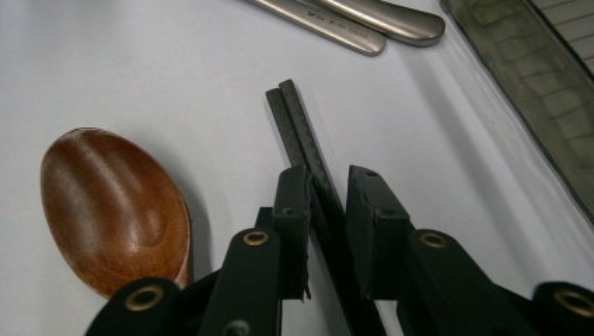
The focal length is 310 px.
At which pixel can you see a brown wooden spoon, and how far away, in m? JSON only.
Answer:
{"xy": [112, 203], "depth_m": 0.097}

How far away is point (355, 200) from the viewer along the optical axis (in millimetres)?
83

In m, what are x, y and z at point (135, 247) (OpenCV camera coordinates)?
(-0.050, 0.024, 0.094)

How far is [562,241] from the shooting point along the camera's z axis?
0.105 meters

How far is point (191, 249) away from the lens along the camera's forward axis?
10.1 cm

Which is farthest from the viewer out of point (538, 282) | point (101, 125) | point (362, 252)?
point (101, 125)

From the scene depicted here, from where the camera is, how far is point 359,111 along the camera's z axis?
12.6 centimetres

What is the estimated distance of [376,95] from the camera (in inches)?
5.07

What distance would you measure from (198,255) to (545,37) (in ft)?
0.459

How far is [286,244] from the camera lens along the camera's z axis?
0.069m

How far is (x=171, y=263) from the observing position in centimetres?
9.5

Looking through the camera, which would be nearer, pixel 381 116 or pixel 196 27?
pixel 381 116

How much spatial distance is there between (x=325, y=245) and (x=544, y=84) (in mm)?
96

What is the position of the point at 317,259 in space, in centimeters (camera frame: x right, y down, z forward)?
(0.7, 2.9, 9.6)

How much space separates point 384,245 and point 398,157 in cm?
5.8

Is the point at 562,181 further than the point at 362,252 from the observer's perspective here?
Yes

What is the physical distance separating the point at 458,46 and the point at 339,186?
91 mm

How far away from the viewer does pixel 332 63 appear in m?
0.136
